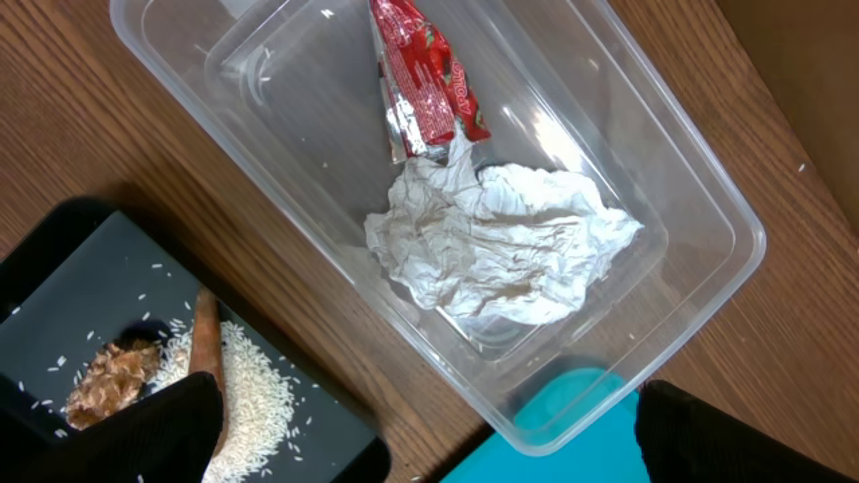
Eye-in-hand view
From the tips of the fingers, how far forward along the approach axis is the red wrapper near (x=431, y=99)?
Roughly 21.3 centimetres.
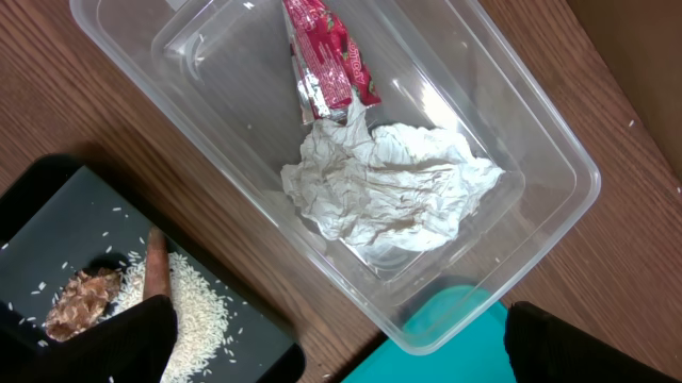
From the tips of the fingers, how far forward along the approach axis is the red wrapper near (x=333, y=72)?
Roughly 21.4 centimetres.
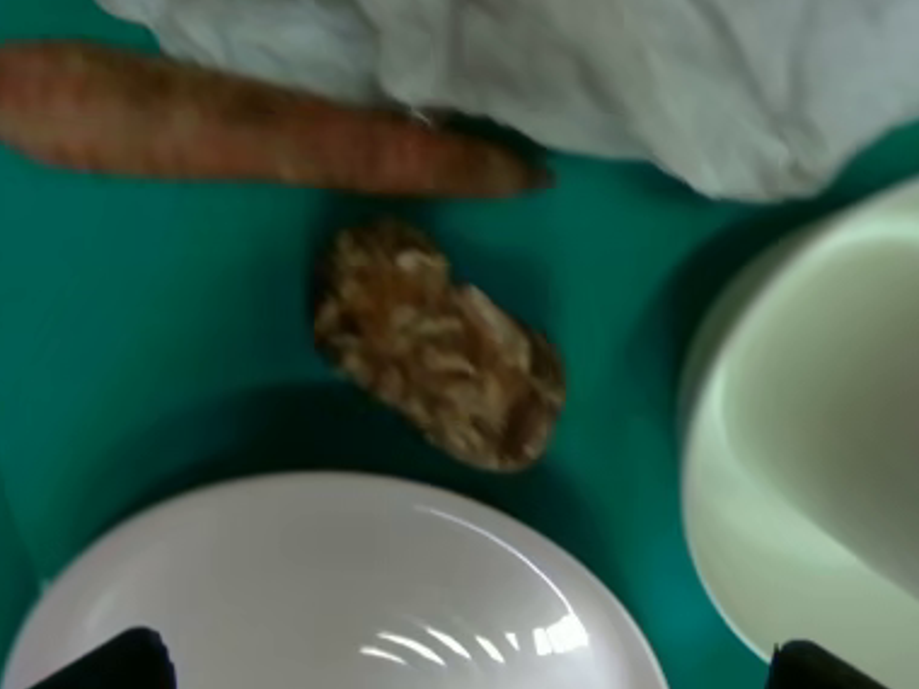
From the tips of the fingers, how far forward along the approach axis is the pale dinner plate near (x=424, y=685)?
Roughly 9.5 centimetres.
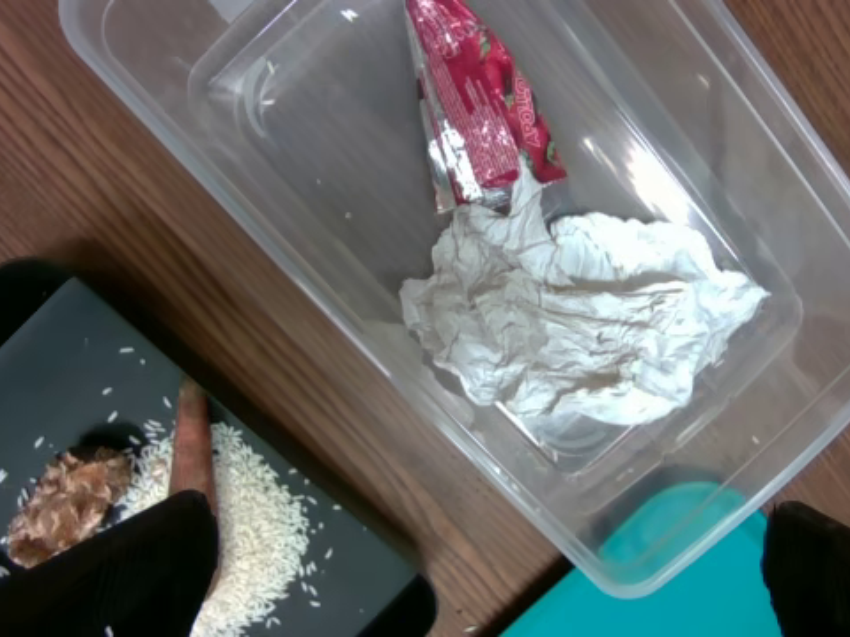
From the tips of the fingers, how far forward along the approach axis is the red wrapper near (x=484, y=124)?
Roughly 21.3 centimetres.
